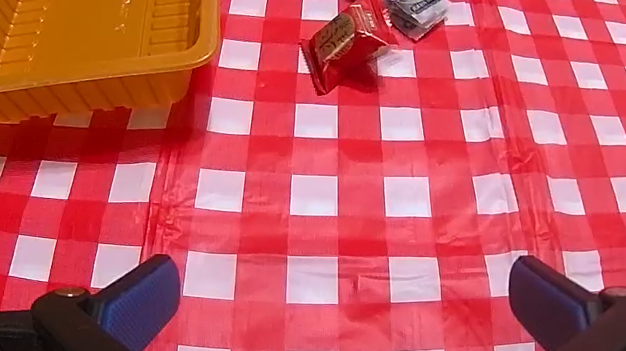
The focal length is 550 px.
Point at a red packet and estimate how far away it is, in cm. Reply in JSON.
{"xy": [360, 31], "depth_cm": 35.5}
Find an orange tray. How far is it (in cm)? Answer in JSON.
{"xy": [81, 2], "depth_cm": 41.1}
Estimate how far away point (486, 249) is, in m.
0.311
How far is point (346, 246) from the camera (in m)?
0.308
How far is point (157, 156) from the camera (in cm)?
33.1
